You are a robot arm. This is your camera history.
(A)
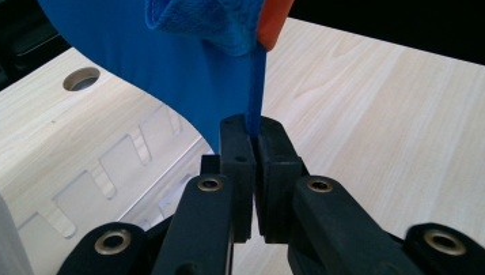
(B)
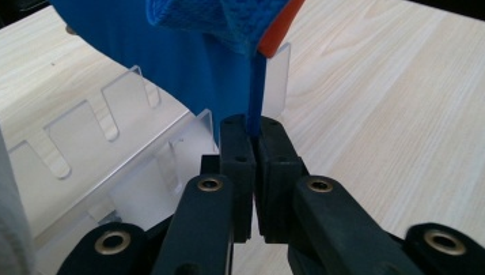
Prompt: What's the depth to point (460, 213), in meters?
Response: 0.193 m

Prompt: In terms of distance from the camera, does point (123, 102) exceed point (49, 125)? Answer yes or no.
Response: Yes

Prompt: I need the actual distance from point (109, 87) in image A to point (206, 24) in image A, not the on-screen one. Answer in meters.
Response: 0.315 m

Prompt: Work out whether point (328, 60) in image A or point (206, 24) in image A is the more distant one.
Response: Point (328, 60) in image A

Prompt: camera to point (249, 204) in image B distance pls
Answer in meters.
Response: 0.084 m

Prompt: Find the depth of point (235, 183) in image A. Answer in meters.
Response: 0.083 m

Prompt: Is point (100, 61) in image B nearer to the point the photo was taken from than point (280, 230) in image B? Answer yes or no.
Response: No

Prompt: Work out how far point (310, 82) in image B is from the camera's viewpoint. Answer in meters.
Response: 0.272 m

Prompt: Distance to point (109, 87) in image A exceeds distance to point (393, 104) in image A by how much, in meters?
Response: 0.055 m

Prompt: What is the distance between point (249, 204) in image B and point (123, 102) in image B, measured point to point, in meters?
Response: 0.142 m

